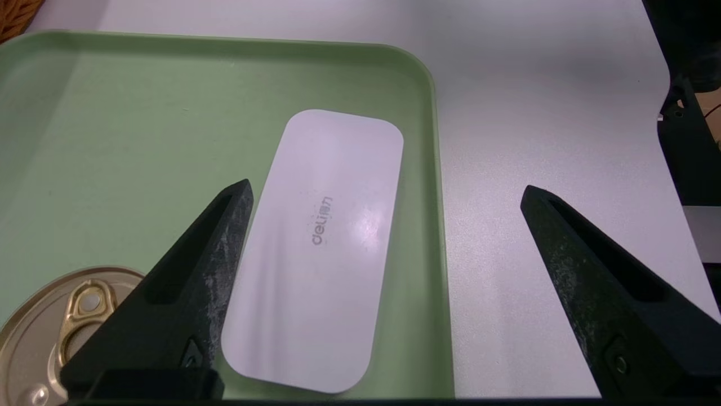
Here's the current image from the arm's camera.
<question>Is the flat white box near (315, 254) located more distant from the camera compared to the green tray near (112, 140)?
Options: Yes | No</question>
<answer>No</answer>
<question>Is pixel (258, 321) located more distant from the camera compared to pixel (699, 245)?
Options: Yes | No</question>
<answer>No</answer>
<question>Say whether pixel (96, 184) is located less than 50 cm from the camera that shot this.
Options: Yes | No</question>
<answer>Yes</answer>
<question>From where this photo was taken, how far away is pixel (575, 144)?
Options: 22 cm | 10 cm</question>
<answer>22 cm</answer>
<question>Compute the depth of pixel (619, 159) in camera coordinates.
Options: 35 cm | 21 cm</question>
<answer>21 cm</answer>
